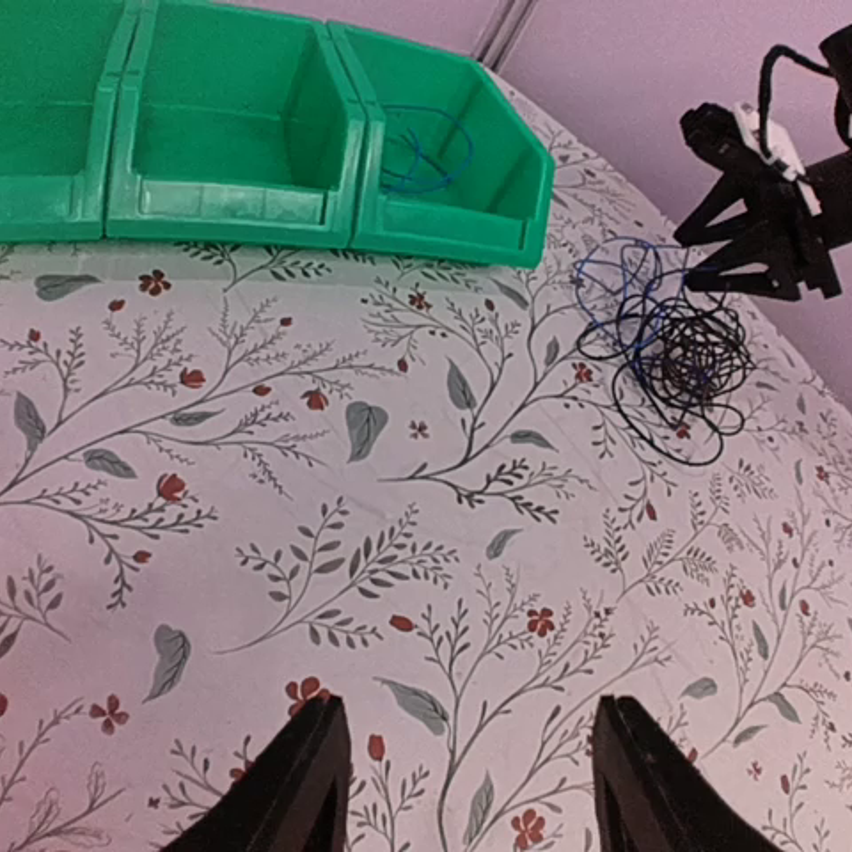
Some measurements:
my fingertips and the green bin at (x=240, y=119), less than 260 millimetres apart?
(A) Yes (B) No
(B) No

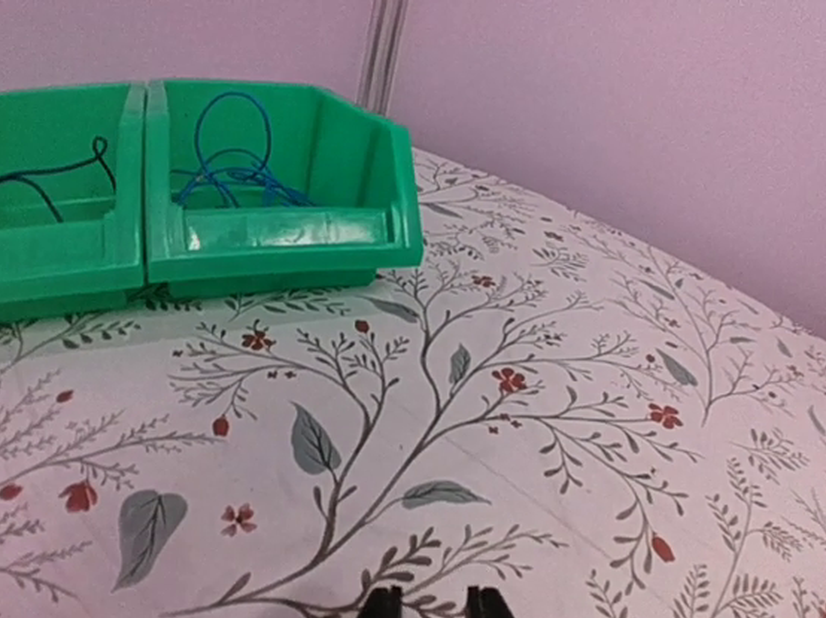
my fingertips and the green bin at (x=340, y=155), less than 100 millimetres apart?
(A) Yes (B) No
(B) No

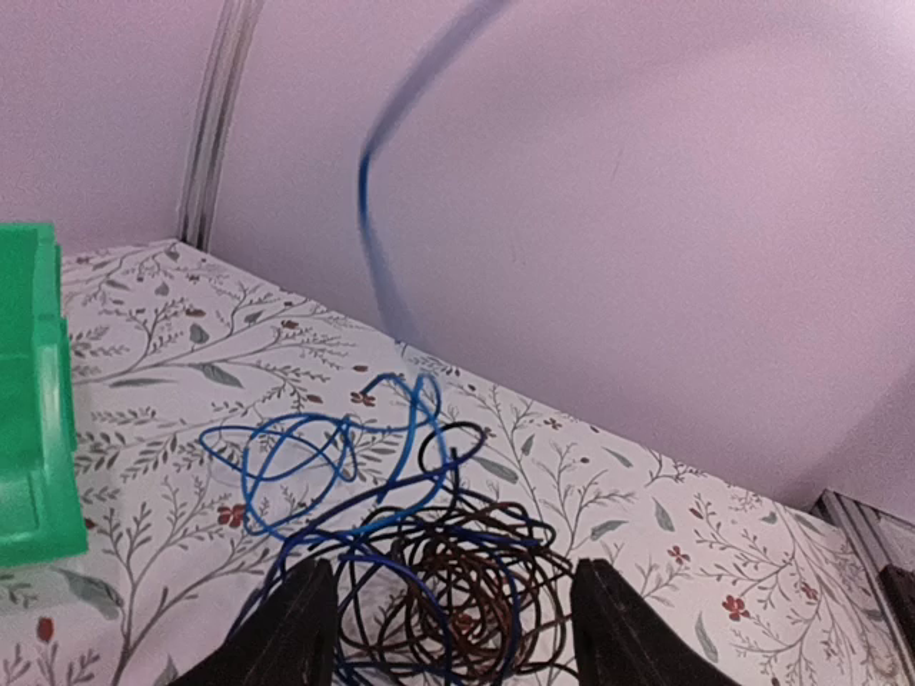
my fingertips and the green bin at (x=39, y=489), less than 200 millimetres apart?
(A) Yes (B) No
(A) Yes

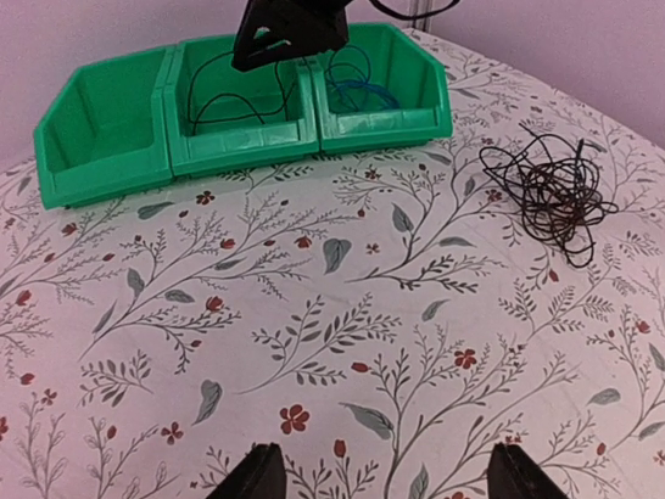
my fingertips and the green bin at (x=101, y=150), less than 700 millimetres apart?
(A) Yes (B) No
(A) Yes

